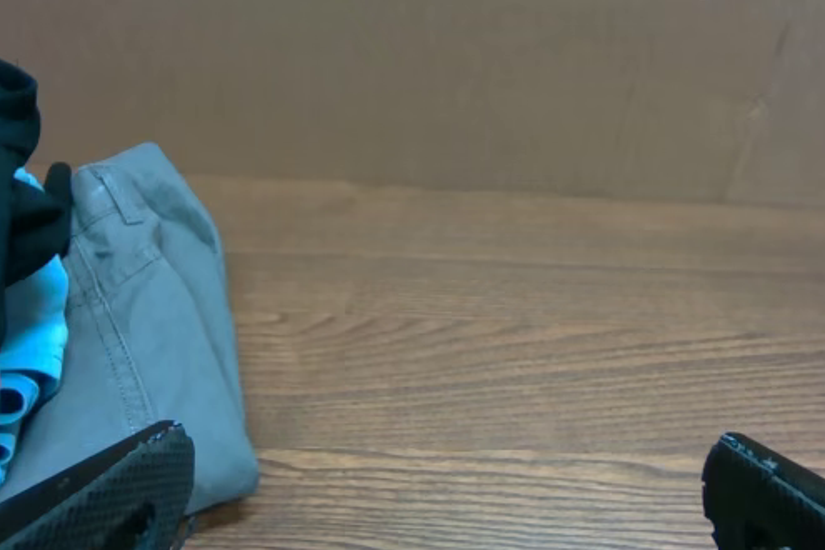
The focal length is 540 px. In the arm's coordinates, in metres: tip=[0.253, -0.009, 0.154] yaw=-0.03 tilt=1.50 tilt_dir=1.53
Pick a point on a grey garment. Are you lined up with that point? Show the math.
Grey garment: at (144, 327)
Spot straight below the gripper: below the picture
Error right in the picture ≈ -0.145 m
Error up in the picture ≈ 0.150 m
Picture right, in the arm's axes = (cos(yaw), sin(yaw)) = (cos(-0.03), sin(-0.03)) = (1.000, -0.030)
Picture up, in the arm's axes = (-sin(yaw), cos(yaw)) = (0.030, 1.000)
Move = error right × picture right + error up × picture up = -0.145 × (1.000, -0.030) + 0.150 × (0.030, 1.000) = (-0.140, 0.154) m
New position = tip + move = (0.253, -0.009) + (-0.140, 0.154) = (0.113, 0.145) m
Distance to move = √((-0.140)² + 0.154²) = 0.208 m
Lined up (within 0.02 m)? 0.208 ≥ 0.02, so no
